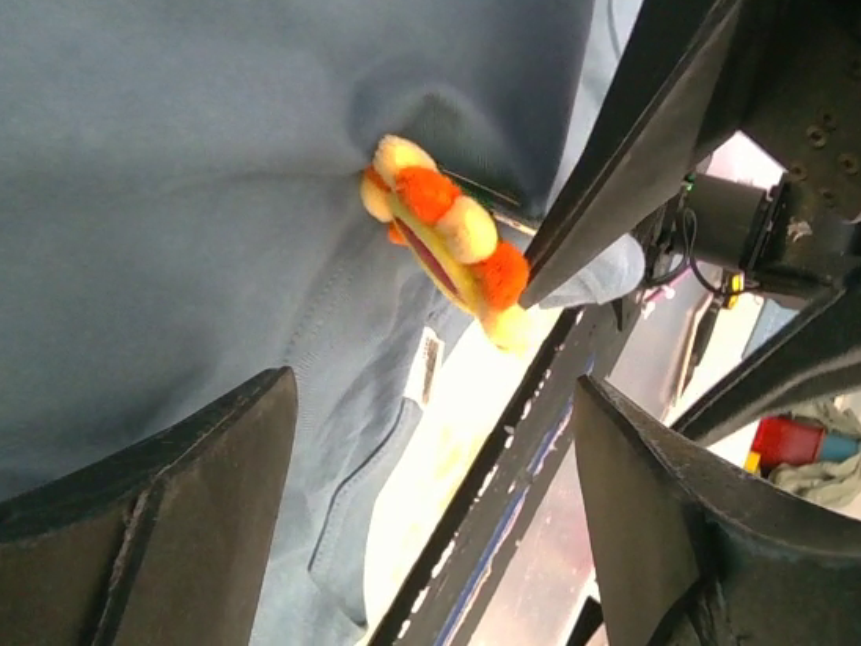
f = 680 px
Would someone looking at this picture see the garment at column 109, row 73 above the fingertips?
Yes.

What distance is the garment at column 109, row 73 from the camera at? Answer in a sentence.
The camera sees the garment at column 109, row 73 at a depth of 10.9 cm.

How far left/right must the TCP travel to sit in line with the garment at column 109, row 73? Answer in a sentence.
The side-to-side move that centers the gripper on the garment at column 109, row 73 is 5.1 cm left.

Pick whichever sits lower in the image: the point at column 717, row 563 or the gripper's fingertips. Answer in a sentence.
The point at column 717, row 563 is lower in the image.

